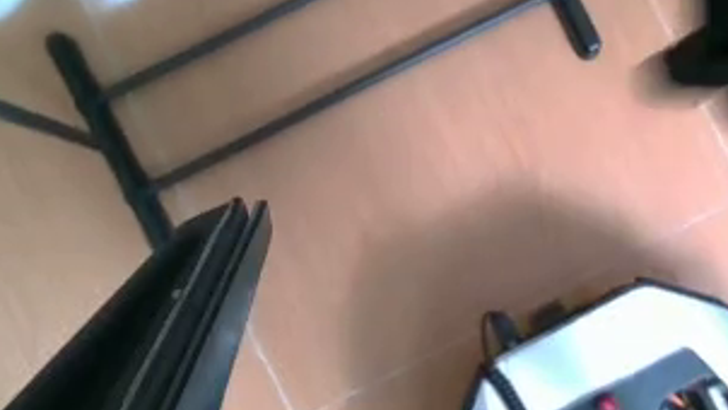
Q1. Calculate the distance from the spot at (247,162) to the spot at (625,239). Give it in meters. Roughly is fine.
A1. 0.6 metres.

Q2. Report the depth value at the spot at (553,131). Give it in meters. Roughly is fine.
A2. 1.3 metres.

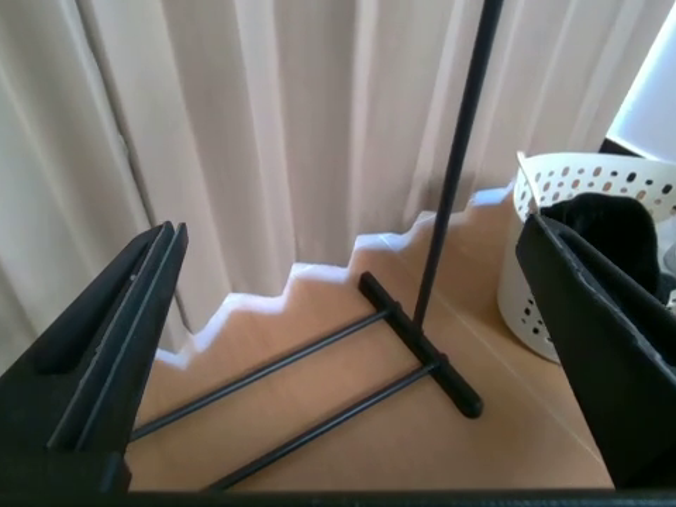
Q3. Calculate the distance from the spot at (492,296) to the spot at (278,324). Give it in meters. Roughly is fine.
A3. 0.5 metres.

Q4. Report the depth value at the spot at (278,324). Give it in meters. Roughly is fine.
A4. 1.1 metres.

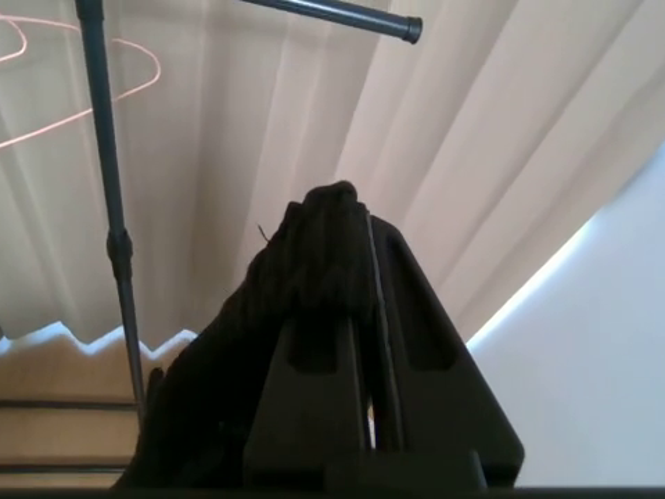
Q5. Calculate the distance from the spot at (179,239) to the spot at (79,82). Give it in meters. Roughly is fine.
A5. 0.4 metres.

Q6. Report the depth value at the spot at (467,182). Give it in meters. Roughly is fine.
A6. 1.0 metres.

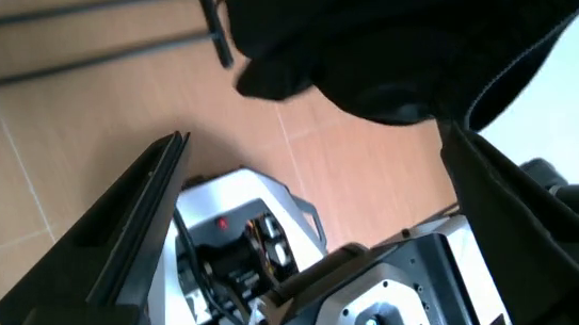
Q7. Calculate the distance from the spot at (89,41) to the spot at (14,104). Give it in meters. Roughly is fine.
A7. 0.3 metres.

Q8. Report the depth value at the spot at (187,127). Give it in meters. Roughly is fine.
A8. 1.2 metres.

